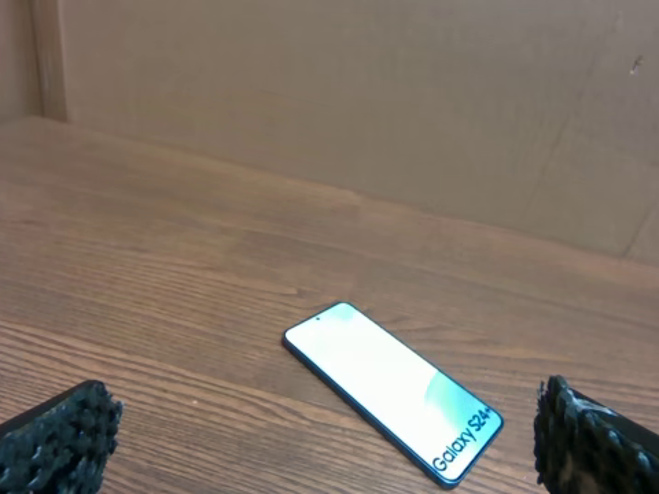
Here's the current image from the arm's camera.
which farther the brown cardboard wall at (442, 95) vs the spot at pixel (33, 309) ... brown cardboard wall at (442, 95)
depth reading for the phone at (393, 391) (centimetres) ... 31.2
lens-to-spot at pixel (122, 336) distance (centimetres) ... 32.4
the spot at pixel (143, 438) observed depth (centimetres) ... 26.0
